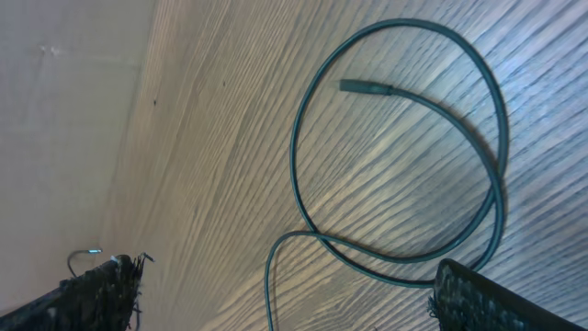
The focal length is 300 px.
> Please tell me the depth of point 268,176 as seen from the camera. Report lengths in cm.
Approximately 28.9cm.
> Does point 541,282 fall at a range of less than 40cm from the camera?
yes
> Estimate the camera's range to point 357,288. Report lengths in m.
Roughly 0.230m from the viewpoint.
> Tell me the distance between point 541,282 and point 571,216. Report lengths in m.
It's about 0.038m.
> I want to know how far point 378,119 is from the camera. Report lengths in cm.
Depth: 20.5cm.
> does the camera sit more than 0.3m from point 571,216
no
